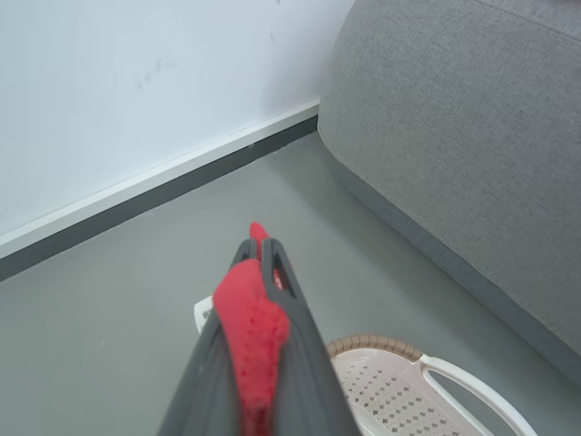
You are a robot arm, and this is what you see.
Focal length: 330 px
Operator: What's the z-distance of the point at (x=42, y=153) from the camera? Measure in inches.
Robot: 13.5 in.
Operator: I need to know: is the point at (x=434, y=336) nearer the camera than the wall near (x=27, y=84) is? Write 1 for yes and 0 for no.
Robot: 0
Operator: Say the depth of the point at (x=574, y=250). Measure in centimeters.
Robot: 29.0 cm.
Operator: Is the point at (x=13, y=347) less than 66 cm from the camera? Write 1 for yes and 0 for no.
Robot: 1
